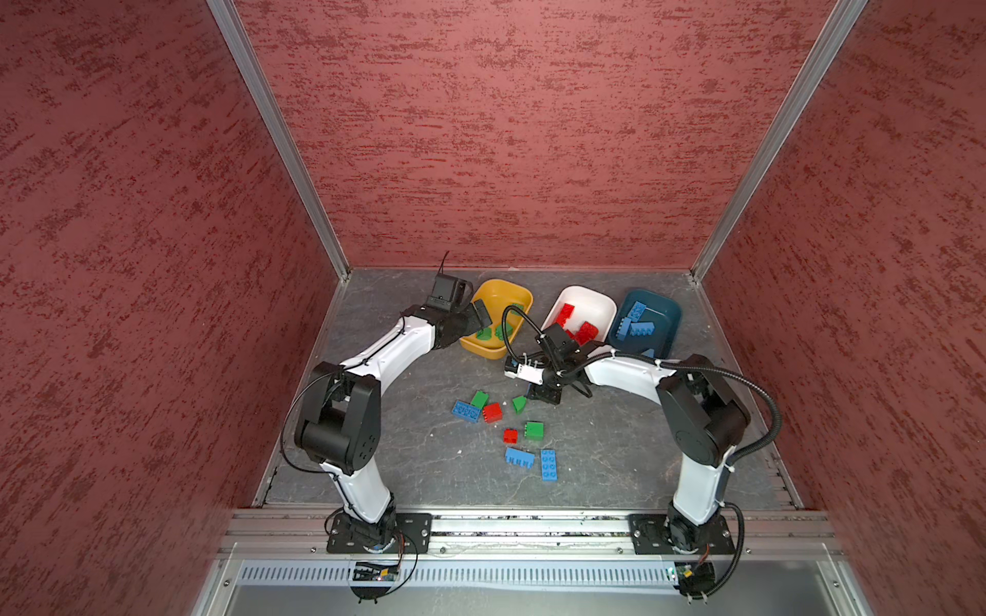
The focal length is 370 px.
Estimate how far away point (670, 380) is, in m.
0.535
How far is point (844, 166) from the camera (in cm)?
73.4
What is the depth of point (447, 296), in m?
0.730
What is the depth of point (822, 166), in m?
0.790
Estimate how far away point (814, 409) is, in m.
0.802
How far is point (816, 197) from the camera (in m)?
0.805
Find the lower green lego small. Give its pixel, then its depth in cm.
(519, 404), 91.6 cm
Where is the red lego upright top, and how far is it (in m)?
(586, 332), 1.050 m
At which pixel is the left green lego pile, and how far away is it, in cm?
(479, 398), 92.2 cm
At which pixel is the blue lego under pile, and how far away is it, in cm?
(470, 414), 91.0 cm
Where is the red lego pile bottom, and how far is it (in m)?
(493, 413), 0.918 m
